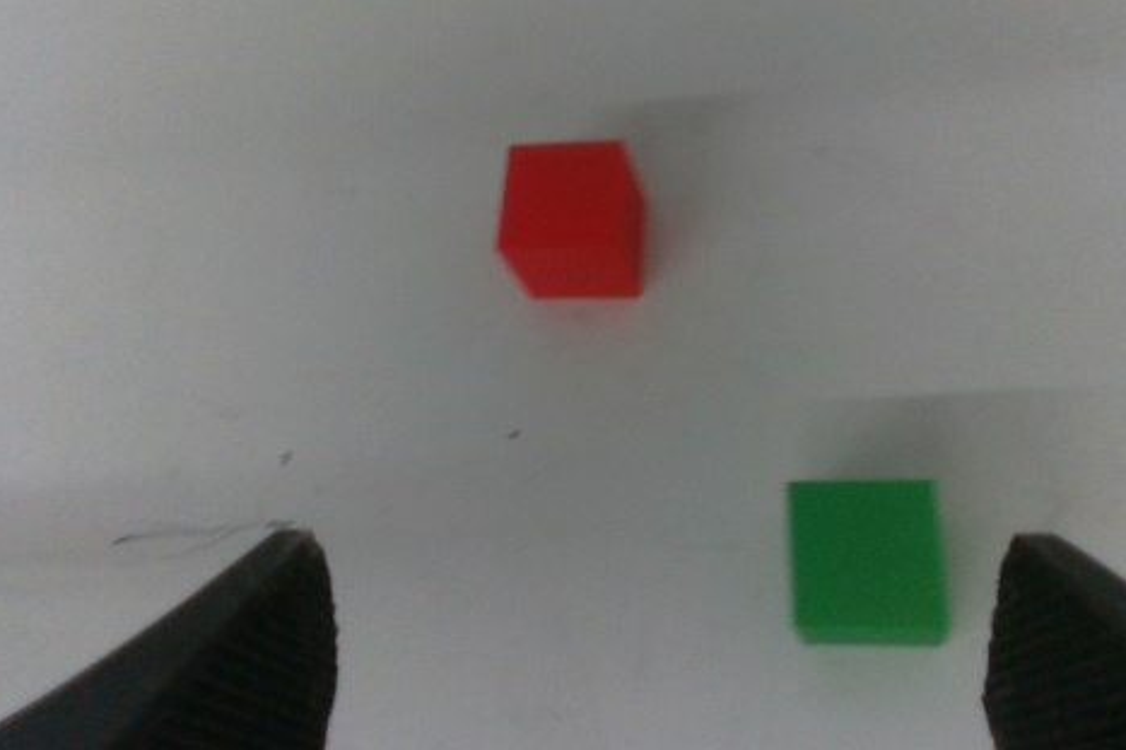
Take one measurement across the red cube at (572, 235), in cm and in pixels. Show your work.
Physical size ≈ 6.7 cm
Edge pixels: (572, 143), (572, 300)
Apparent size = 300 - 143 = 157 px
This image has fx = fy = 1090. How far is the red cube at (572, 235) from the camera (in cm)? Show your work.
Distance from the camera = focal length * physical size / apparent size = 1090 * 6.7 / 157 = 46.5 cm
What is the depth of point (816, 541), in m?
0.359
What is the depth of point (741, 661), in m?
0.396
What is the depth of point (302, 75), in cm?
57.2
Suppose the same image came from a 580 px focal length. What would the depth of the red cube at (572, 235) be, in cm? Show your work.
Distance from the camera = focal length * physical size / apparent size = 580 * 6.7 / 157 = 24.8 cm
